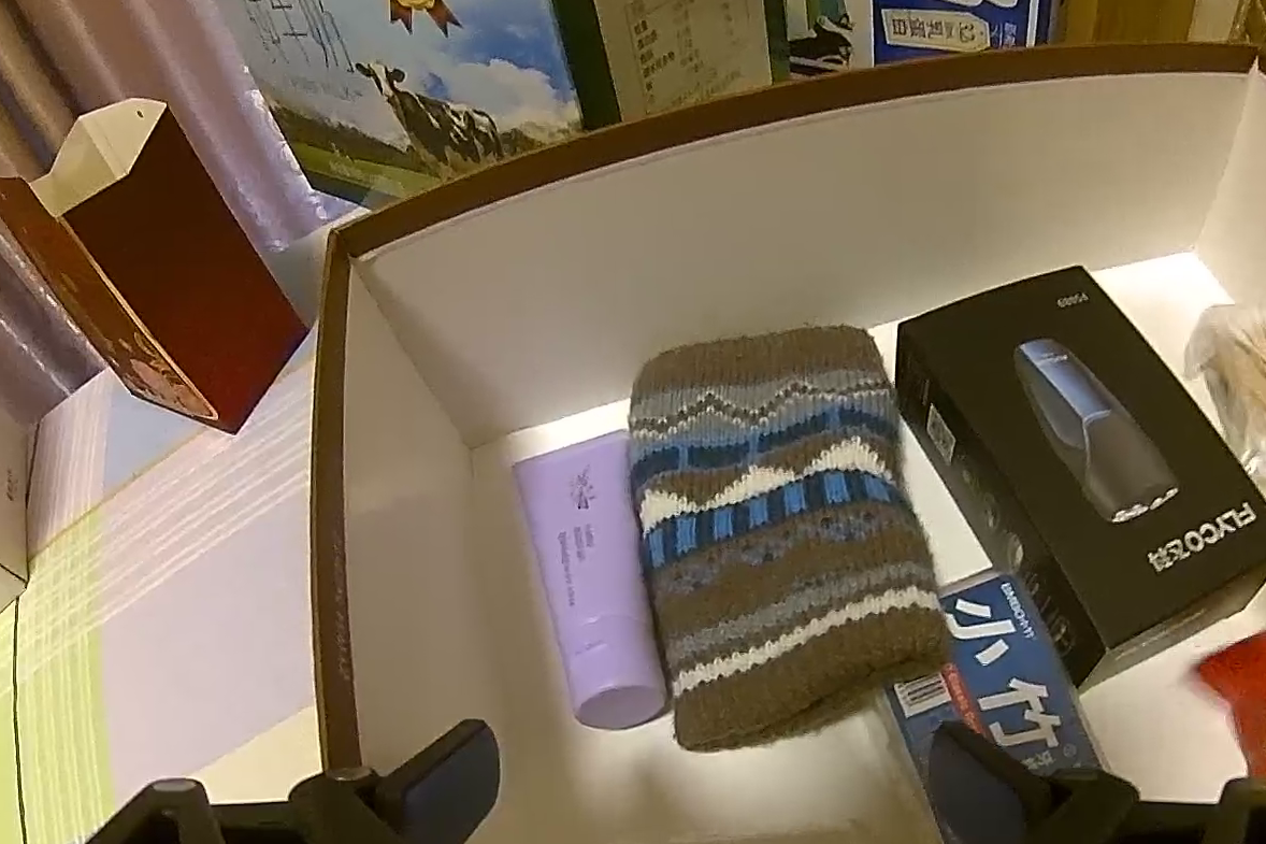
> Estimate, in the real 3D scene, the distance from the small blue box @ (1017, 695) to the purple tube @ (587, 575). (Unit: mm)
I get 132 millimeters.
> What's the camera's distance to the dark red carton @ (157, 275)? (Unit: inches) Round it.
10 inches, roughly.
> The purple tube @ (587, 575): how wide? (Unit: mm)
34 millimeters
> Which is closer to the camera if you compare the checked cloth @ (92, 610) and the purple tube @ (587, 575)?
That's the purple tube.
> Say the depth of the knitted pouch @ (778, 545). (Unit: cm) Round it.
Approximately 23 centimeters.
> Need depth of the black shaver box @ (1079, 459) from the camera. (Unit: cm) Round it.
Close to 22 centimeters.
